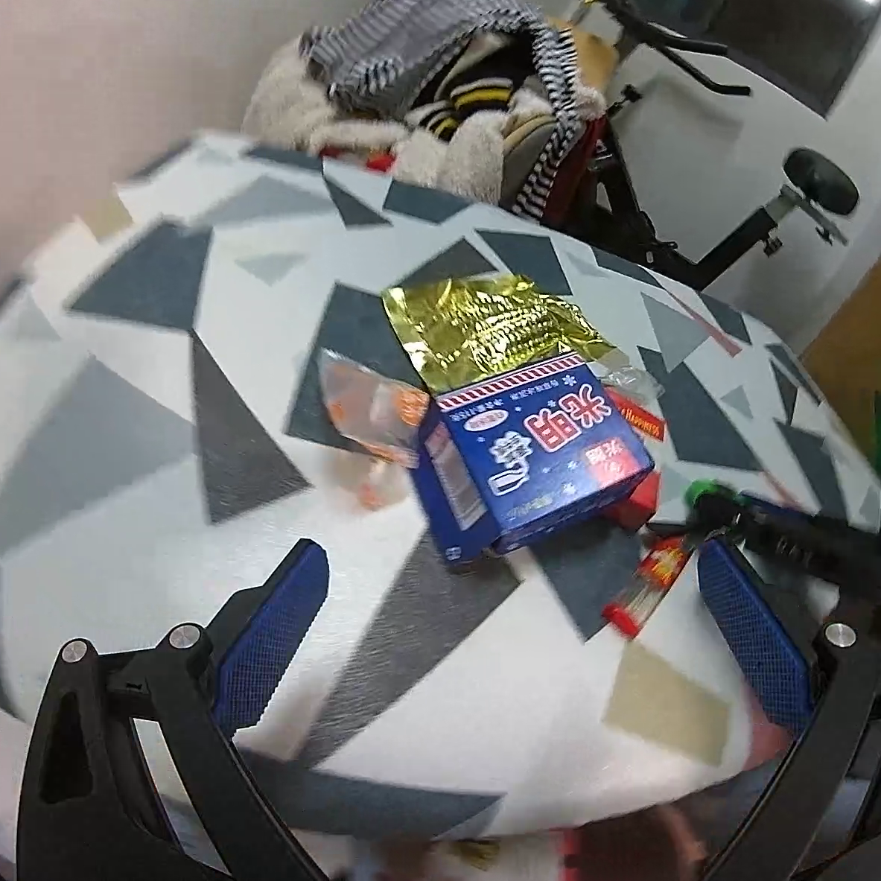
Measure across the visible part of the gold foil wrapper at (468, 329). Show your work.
Actual span ≈ 12.8 cm
Edge pixels: (401, 344), (577, 306)
Span in the image = √((577 - 401)² + (344 - 306)²) = 180 px
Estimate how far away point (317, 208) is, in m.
0.380
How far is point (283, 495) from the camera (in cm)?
19.4
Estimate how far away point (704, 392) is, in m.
0.422
